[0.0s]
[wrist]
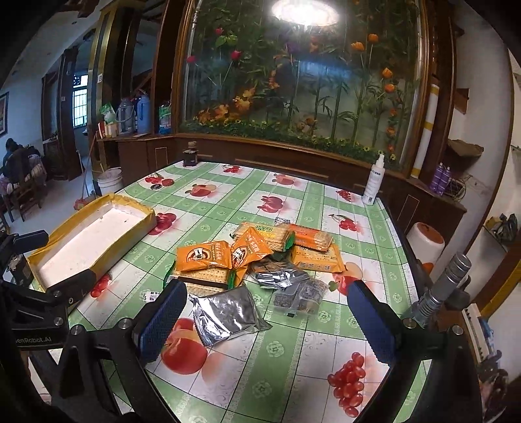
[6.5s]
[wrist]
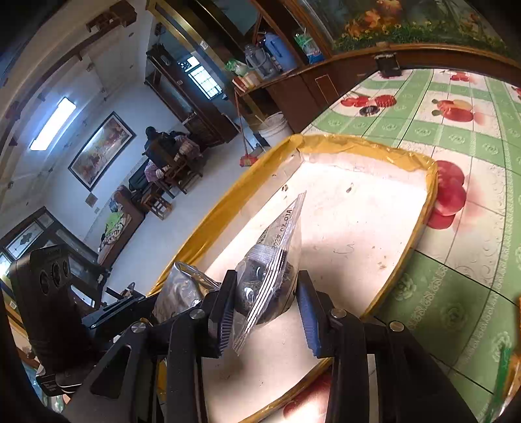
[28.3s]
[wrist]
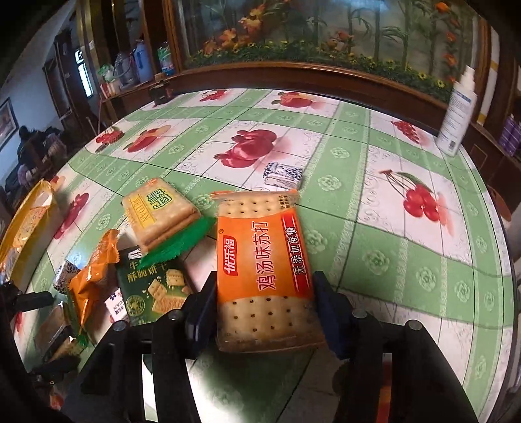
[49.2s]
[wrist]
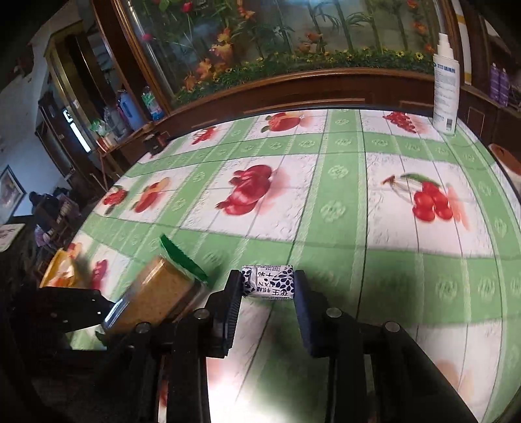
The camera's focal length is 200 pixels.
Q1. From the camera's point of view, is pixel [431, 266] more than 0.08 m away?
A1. yes

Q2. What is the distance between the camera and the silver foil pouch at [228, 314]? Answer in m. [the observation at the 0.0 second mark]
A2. 0.227

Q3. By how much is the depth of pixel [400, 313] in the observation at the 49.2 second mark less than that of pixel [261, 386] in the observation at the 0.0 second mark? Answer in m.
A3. 0.071

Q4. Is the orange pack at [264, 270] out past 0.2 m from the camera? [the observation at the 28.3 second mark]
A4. no

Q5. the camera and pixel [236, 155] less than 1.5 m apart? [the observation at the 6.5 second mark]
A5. no

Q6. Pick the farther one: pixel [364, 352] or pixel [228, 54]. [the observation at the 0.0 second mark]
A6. pixel [228, 54]

